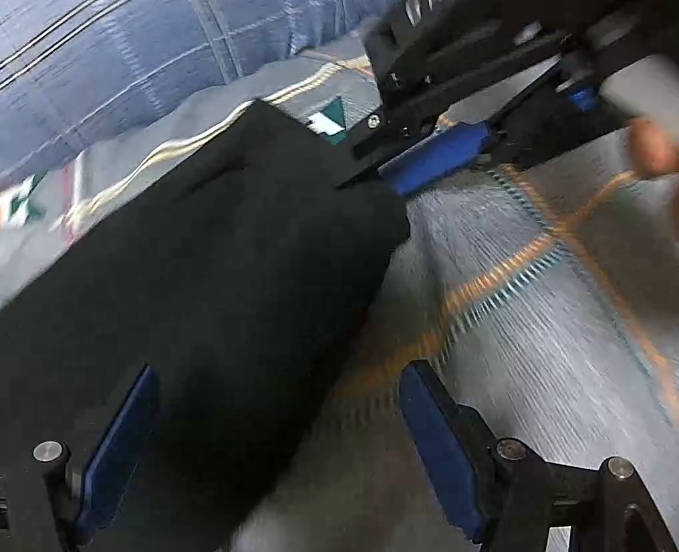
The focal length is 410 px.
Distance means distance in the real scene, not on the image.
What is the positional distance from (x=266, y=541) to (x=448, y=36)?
16.1cm

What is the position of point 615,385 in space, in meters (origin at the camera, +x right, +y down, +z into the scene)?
(0.118, 0.046, 0.141)

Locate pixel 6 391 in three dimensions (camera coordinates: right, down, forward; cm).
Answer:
(-12.4, 4.7, 11.5)

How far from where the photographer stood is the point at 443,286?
16.9 centimetres

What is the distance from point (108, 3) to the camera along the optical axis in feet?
0.786

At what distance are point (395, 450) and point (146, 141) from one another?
10.50 inches

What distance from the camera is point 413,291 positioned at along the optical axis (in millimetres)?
169

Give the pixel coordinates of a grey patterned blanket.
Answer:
(533,321)

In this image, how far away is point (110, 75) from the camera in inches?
10.86

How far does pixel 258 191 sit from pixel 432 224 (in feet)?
0.262

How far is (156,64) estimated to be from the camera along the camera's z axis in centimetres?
29.3

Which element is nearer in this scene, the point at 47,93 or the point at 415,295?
the point at 415,295

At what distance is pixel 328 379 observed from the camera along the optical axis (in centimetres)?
15.5

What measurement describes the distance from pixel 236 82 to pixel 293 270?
0.771 feet

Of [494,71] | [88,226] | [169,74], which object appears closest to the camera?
[494,71]

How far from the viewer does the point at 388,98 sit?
0.362ft

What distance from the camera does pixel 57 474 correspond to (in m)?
0.057

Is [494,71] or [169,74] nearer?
[494,71]

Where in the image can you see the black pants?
(198, 288)
